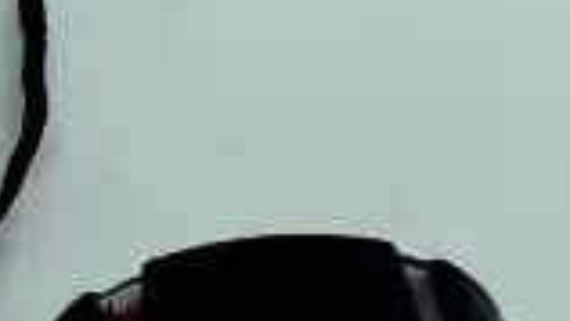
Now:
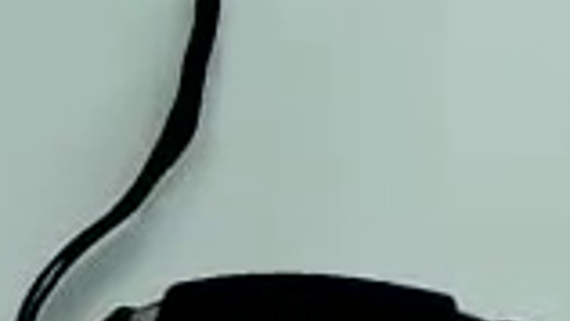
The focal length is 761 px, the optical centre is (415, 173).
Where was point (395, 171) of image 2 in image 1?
[231, 155]
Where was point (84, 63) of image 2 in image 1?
out of view
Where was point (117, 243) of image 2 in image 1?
out of view
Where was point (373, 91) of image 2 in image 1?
[198, 83]
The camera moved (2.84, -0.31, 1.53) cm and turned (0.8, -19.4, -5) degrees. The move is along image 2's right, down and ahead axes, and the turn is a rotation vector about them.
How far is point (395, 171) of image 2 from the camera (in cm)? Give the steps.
Same point in image 1: (231, 155)
Lens distortion: small
Corrected for the turn = (231, 155) rotated by (-0.8, 19.4, 5) degrees = (494, 162)
Parallax in x = 494 - 395 = 99 px
Pixels from centre = 494 - 415 = 79 px
Depth = (focal length * move right - pixels from centre * move ahead) / parallax = (761 * 2.84 - 79 * 1.53) / 99 = (2161.24 - 120.87) / 99 = 2040.37 / 99 = 20.6 cm
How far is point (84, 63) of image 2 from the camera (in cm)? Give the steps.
Same point in image 1: out of view, so can't triangulate
Depth by eye: about 21.2 cm
